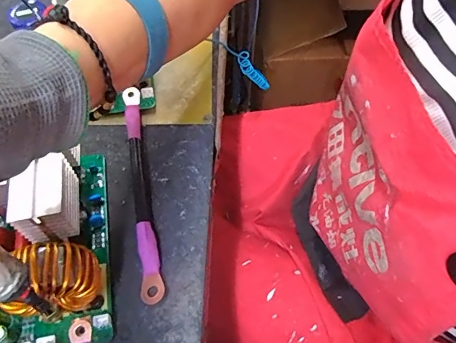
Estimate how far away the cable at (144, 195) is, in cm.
32.7
